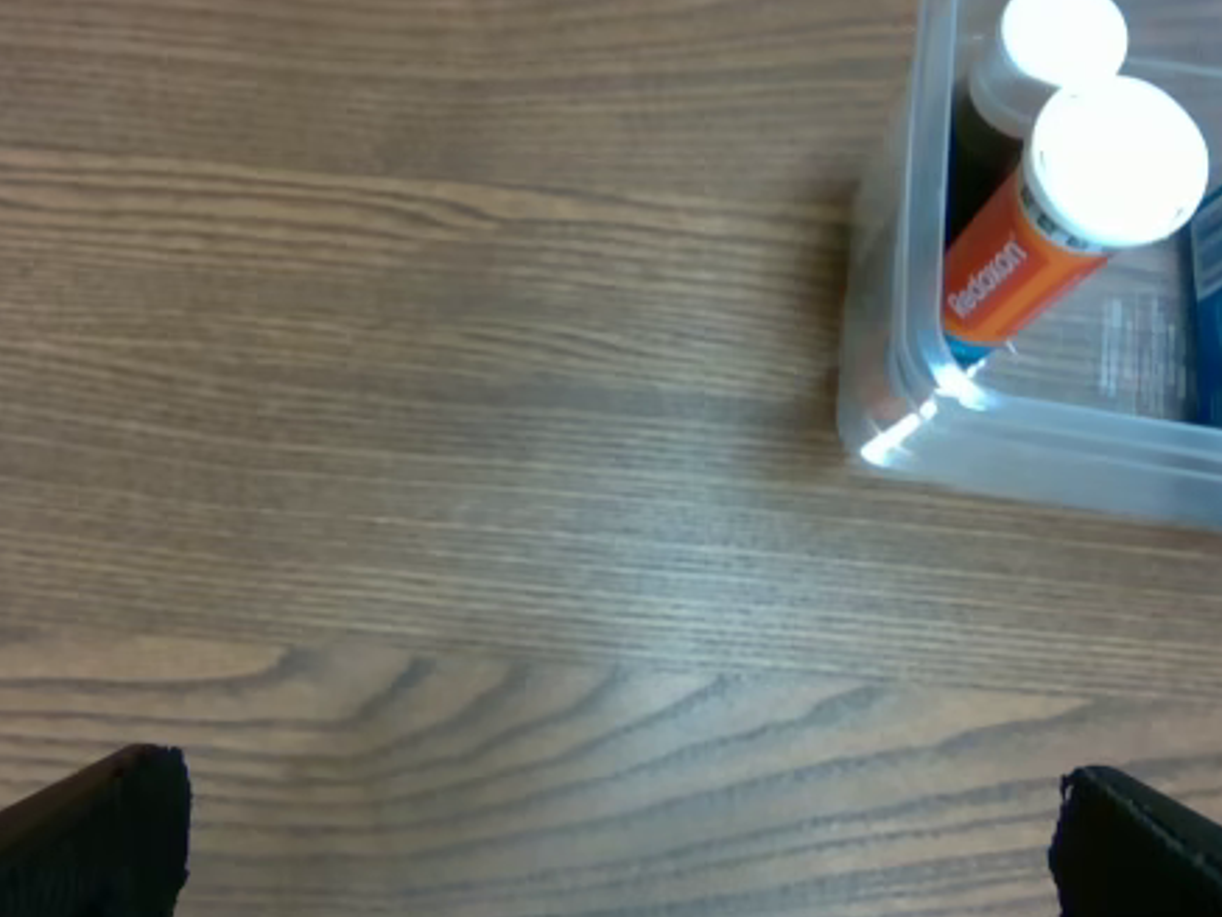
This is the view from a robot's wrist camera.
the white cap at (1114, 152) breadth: 34 mm
